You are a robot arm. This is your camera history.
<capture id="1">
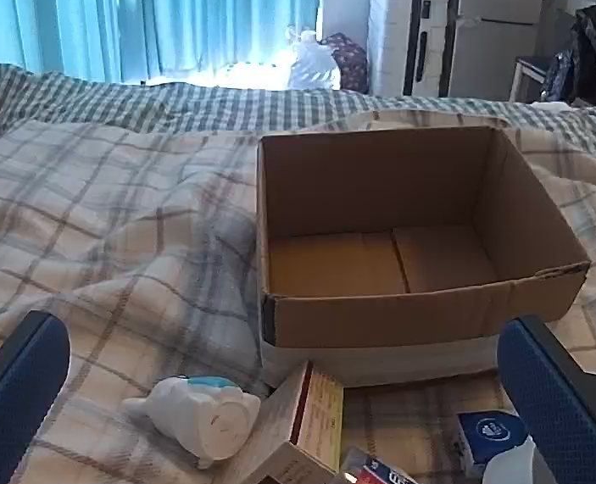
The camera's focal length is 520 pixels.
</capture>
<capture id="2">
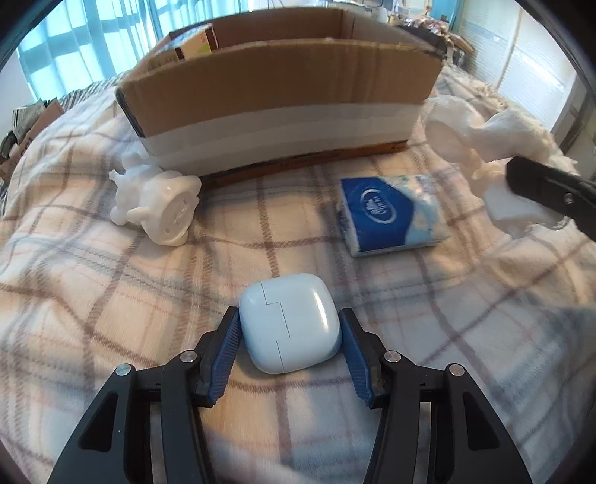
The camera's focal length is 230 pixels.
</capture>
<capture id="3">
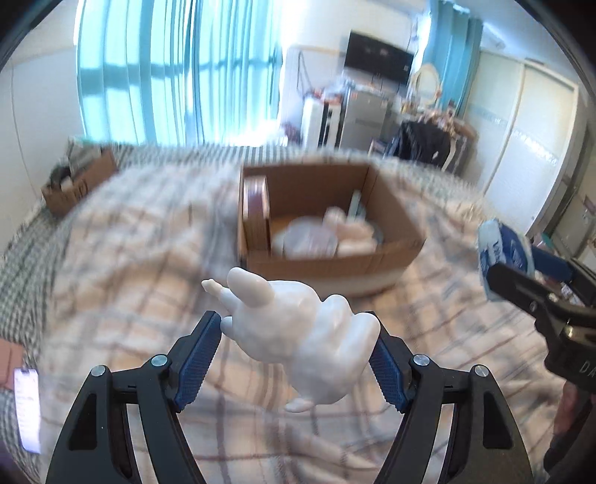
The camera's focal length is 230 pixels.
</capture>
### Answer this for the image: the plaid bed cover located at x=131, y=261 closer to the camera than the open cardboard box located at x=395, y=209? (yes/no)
yes

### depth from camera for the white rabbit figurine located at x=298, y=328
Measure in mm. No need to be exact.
approx. 84 mm

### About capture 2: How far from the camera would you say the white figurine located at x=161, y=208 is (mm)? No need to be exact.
approx. 115 mm

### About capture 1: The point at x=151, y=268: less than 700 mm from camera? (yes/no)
yes

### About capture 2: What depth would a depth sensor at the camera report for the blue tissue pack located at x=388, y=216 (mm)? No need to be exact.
approx. 132 mm

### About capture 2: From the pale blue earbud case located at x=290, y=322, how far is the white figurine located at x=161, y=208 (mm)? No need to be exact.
approx. 95 mm

